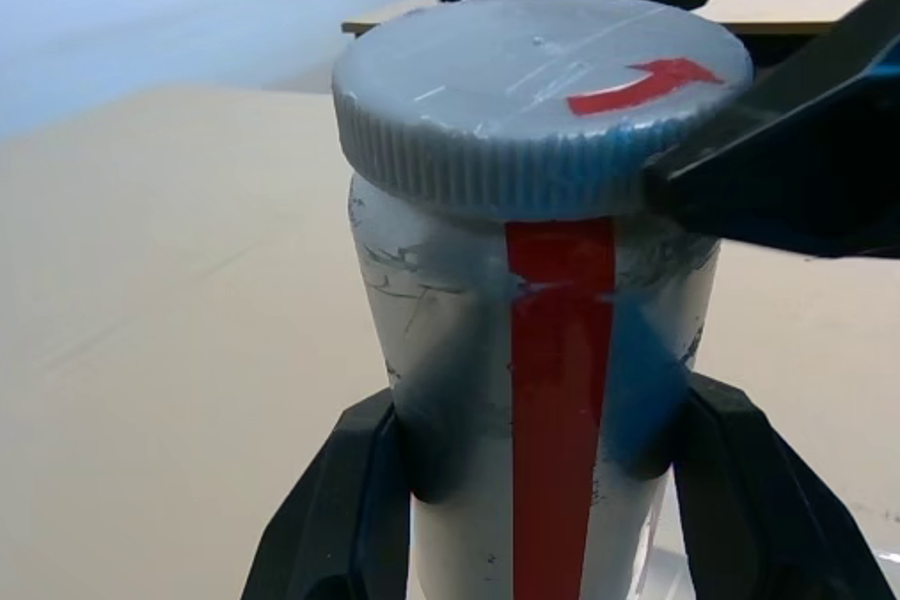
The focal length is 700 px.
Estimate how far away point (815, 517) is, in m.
0.083
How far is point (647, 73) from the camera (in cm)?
7.9
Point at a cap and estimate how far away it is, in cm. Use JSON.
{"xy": [526, 107], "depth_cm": 7.6}
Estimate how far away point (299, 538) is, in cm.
8.7
